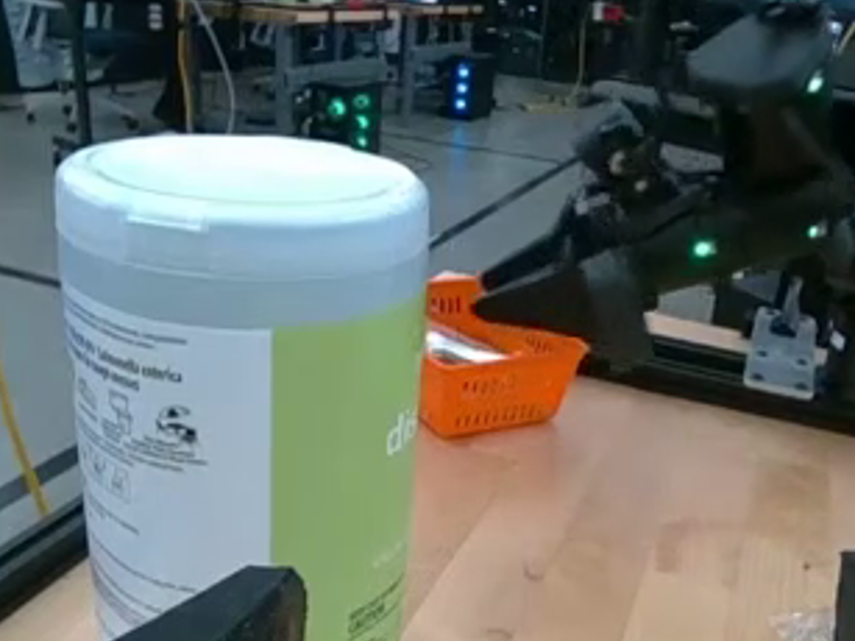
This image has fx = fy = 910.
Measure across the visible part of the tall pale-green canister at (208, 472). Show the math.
True size ~ 10.0 cm
Endpoints: (82, 472), (413, 472)
Apparent size = 413 - 82 = 331 px
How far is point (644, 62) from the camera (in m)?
1.246
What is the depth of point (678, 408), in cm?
66.0
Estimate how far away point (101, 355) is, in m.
0.244
